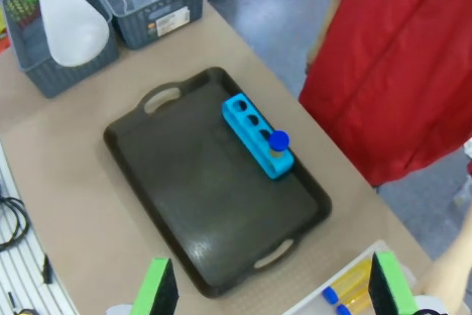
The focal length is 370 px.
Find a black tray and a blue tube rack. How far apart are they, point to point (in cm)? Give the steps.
Black tray: at (230, 222), depth ≈ 65.1 cm
Blue tube rack: at (252, 129), depth ≈ 66.2 cm
Offset in the image plane ≈ 17.2 cm
Depth offset = 66.2 - 65.1 = 1.1 cm
Total distance = √(offset in the image plane² + depth offset²) = √(17.2² + 1.1²) = 17.2 cm
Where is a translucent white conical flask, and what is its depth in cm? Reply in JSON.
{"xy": [76, 26], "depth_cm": 36.7}
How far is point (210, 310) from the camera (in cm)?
59.1
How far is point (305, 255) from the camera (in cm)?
64.3
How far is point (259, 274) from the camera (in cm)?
59.5
